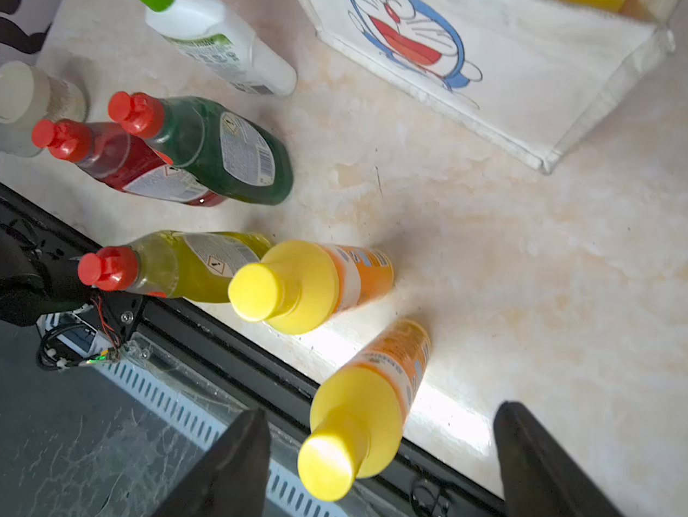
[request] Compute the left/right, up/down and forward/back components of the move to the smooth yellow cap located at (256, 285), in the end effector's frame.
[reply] 6.5 cm left, then 2.1 cm down, then 8.7 cm forward
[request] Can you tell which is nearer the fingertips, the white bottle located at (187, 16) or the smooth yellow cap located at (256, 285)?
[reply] The smooth yellow cap
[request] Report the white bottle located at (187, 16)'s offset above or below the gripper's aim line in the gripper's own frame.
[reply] 9.4 cm up
